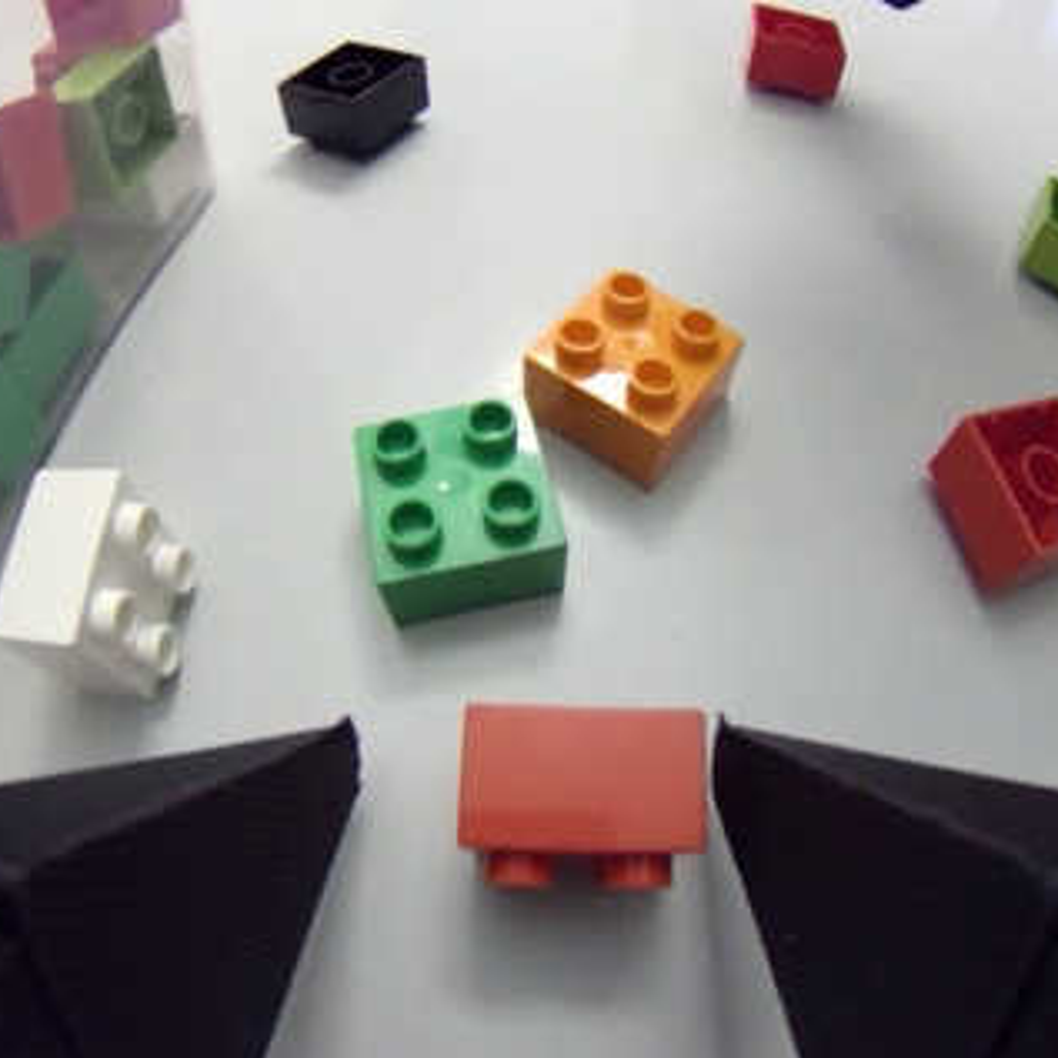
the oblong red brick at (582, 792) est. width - 2 cm
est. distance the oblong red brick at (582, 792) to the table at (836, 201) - 18 cm
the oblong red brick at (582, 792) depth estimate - 9 cm
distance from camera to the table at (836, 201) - 19 cm
